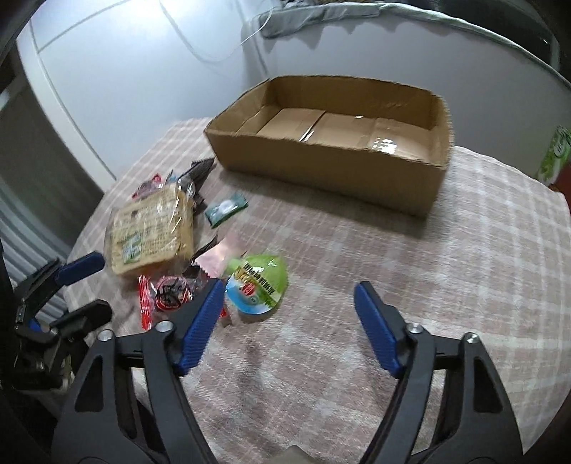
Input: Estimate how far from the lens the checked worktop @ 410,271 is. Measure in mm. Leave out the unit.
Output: 150
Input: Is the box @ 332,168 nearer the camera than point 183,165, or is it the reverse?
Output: box @ 332,168
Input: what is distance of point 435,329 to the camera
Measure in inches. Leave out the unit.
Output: 4.6
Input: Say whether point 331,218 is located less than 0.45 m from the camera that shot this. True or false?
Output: true
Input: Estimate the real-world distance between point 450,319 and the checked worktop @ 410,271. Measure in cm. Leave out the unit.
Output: 5.2
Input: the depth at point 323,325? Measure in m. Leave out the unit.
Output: 0.142
